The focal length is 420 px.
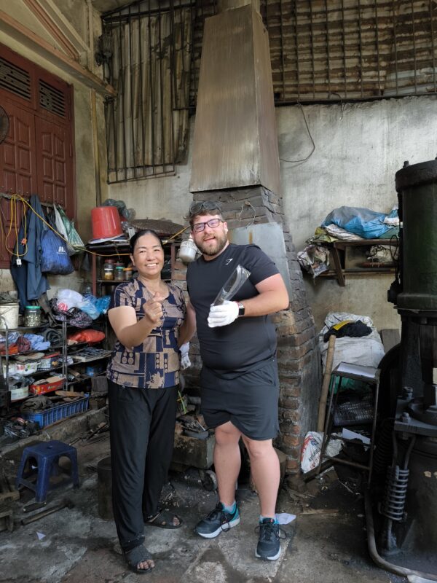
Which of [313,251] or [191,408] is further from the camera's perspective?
[313,251]

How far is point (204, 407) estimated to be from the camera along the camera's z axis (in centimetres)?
249

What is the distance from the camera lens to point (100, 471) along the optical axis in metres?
2.83

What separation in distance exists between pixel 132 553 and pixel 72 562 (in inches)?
15.9

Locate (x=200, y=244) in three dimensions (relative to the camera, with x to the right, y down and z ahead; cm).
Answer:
(-10, -27, 238)

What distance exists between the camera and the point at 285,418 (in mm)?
3367

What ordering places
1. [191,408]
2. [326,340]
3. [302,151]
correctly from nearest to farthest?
[191,408] → [326,340] → [302,151]

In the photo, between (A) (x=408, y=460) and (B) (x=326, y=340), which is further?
(B) (x=326, y=340)

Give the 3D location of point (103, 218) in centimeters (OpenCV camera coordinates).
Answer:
(-152, -96, 555)

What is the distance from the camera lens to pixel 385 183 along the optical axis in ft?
16.2

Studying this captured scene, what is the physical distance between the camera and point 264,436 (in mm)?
2328

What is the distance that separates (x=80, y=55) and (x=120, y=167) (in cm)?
157

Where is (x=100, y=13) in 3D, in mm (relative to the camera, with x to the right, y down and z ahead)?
(-1709, -4036, 6078)

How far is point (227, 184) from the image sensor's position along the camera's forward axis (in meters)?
3.71

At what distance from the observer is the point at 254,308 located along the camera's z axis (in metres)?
2.14

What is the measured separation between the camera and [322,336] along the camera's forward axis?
4457 mm

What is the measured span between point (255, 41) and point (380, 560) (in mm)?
4146

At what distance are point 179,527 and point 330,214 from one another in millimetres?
3360

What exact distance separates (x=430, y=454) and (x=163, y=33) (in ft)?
19.7

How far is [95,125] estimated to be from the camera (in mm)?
6074

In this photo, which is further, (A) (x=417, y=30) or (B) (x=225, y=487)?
(A) (x=417, y=30)

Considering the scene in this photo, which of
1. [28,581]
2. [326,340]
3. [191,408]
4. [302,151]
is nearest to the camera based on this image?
[28,581]

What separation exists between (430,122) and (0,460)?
565 centimetres
